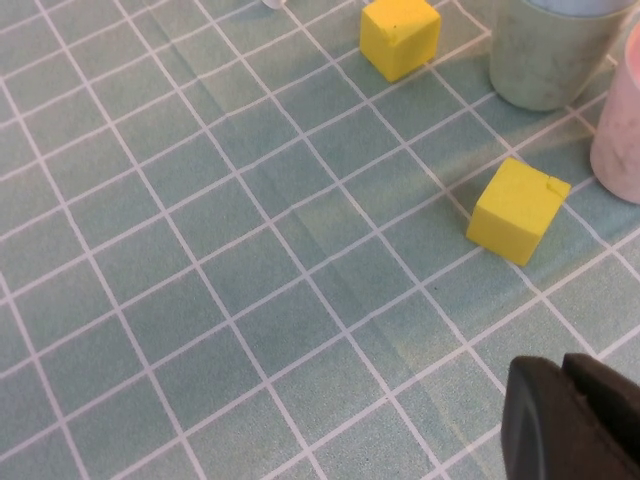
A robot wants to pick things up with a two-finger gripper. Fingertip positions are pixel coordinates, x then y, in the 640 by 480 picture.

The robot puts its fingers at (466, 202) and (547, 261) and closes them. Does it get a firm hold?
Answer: Yes

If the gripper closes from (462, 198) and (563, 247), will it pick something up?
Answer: Yes

